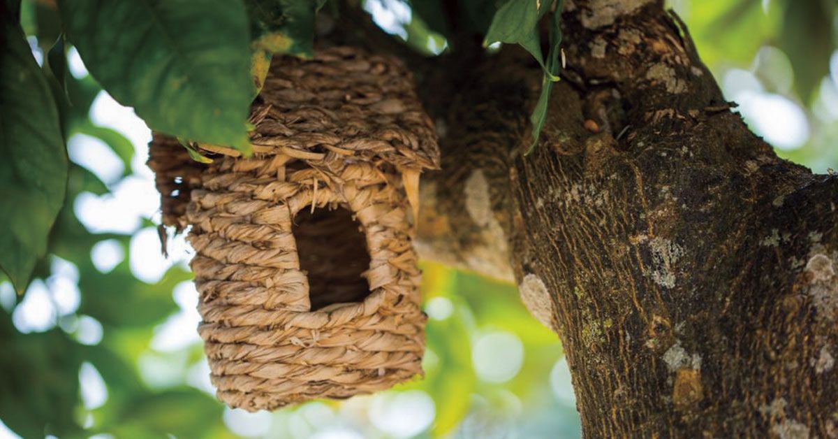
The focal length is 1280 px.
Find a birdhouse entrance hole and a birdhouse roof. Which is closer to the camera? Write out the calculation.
Birdhouse entrance hole: pixel (332, 256), depth ≈ 77.6 cm
Birdhouse roof: pixel (343, 111), depth ≈ 64.9 cm
Comparison: 64.9 < 77.6
Answer: birdhouse roof
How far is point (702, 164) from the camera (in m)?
0.60
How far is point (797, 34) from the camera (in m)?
0.89
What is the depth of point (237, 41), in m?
0.50
